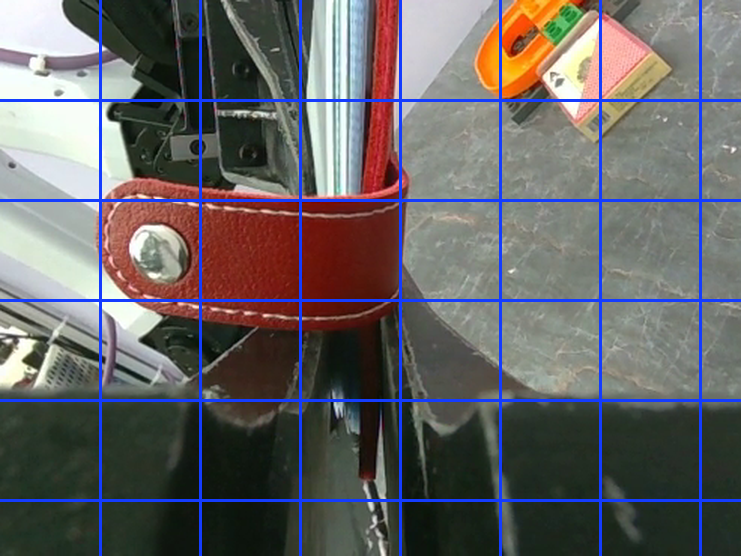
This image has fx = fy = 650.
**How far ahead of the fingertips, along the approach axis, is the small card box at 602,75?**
Close to 25.2 centimetres.

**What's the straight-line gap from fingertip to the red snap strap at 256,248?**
It's 6.0 centimetres.

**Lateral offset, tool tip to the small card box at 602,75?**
Should be 16.0 centimetres to the right.

